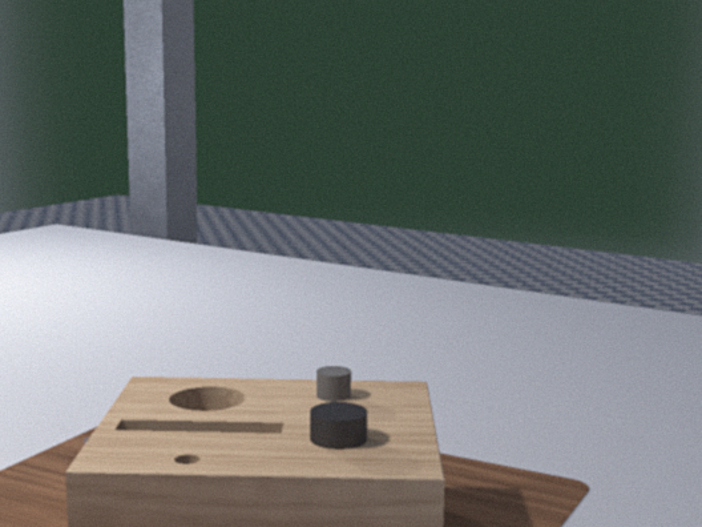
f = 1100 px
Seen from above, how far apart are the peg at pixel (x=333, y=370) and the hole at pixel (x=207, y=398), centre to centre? ~2 in
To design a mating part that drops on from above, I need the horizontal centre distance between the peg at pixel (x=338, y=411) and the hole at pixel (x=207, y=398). ~3 in
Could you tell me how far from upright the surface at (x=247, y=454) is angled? ~90 degrees
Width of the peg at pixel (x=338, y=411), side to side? ~1 in
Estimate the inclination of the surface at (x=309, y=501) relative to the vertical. ~0 degrees
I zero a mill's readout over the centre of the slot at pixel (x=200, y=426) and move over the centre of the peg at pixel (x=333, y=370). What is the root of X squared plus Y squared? ~3 in
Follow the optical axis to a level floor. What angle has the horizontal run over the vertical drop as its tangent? ~79 degrees
